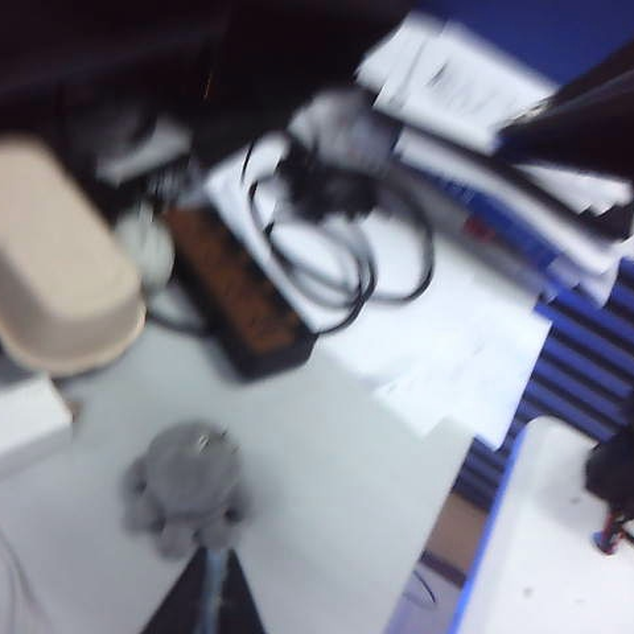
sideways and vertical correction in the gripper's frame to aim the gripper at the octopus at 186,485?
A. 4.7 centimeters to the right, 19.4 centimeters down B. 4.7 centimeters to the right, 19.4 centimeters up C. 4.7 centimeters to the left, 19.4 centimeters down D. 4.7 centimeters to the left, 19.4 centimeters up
C. 4.7 centimeters to the left, 19.4 centimeters down

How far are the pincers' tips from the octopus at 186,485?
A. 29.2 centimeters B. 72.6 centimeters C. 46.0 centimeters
A. 29.2 centimeters

